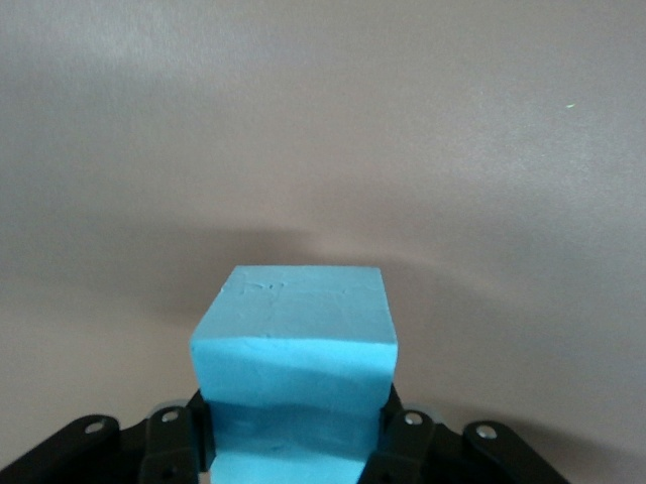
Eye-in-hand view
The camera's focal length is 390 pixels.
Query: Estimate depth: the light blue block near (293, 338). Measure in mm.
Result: 111 mm.
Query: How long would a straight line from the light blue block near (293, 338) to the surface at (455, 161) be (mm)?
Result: 151 mm.
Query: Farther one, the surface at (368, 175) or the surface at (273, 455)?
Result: The surface at (368, 175).
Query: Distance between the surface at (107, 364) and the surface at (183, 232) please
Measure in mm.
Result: 107 mm.
